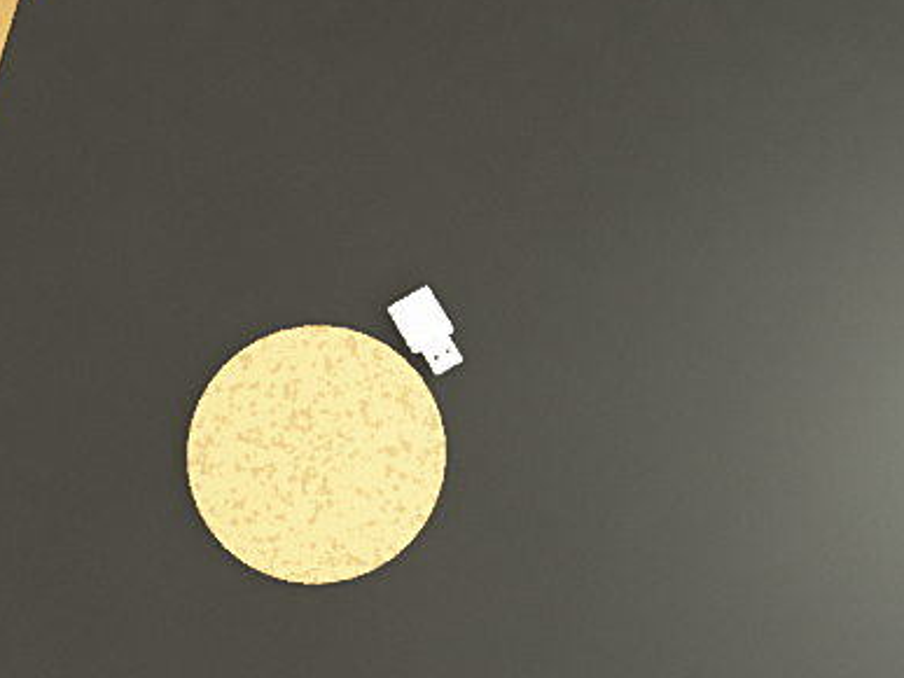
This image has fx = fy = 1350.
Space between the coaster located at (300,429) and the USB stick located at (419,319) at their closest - 0.4 centimeters
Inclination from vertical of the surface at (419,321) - 89 deg
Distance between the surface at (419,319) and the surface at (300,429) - 6.3 centimeters
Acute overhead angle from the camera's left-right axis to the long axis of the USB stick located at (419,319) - 59 deg
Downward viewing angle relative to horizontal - 79 deg
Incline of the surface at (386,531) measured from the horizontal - 0 deg
